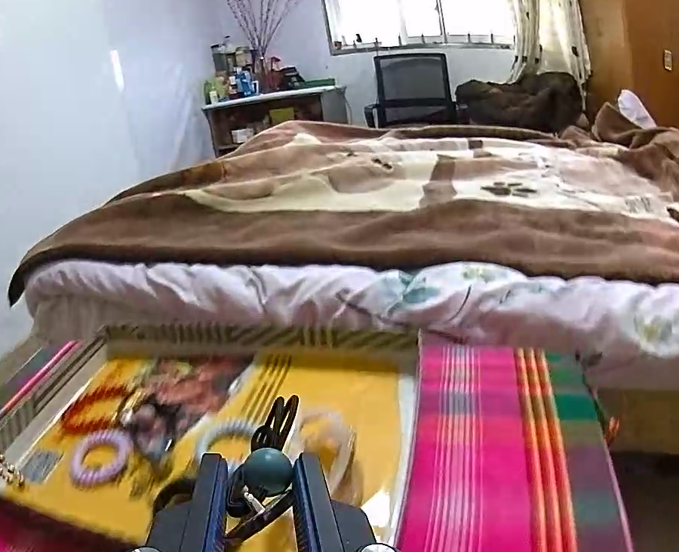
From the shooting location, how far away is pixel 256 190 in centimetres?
104.1

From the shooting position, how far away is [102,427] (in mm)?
339

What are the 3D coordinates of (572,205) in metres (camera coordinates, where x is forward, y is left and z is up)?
(0.949, -0.527, 0.173)

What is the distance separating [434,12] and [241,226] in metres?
2.36

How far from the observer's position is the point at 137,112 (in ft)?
6.60

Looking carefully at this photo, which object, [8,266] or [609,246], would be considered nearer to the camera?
[609,246]

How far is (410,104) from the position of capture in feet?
8.48

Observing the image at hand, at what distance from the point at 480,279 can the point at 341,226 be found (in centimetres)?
31.7

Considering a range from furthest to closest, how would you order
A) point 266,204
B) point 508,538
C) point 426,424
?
point 266,204 → point 426,424 → point 508,538

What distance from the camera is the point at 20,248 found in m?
1.39

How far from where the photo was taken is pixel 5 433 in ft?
0.98

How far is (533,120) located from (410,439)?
2.24m

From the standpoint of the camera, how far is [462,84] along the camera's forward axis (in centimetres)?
233.9

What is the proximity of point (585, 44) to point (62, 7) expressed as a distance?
256.6 centimetres

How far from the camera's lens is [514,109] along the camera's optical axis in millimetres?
2160

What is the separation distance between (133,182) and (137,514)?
2.03 meters

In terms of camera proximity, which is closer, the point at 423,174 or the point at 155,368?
the point at 155,368

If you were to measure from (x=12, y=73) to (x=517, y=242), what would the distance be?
5.625ft

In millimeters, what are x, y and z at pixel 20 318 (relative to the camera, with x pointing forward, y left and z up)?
(1381, 1134, -116)

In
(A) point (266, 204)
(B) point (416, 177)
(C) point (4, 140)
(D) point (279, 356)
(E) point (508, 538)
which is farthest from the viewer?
(C) point (4, 140)

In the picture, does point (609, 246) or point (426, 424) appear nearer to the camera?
point (426, 424)

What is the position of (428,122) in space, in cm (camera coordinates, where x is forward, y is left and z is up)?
(250.9, -52.4, 87.0)

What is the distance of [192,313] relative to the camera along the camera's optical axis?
2.392 ft
